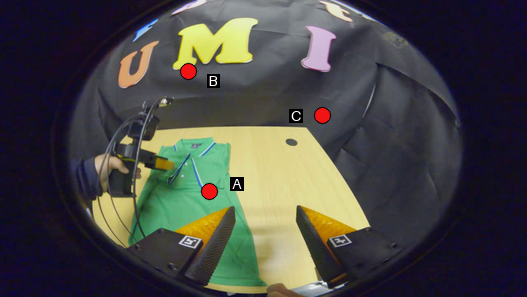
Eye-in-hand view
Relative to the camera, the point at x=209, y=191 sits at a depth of 0.325 m.
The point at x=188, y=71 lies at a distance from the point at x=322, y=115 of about 0.704 m.
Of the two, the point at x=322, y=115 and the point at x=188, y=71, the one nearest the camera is the point at x=188, y=71.
